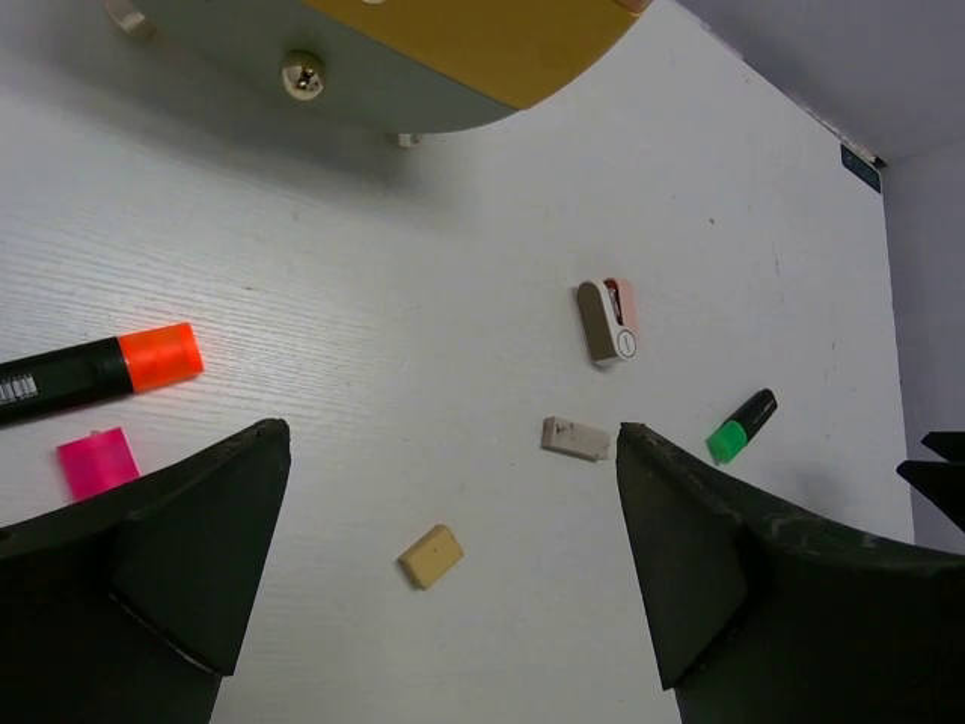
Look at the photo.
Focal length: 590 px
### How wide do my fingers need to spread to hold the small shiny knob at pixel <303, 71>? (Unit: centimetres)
1.9

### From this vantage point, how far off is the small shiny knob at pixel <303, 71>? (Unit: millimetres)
284

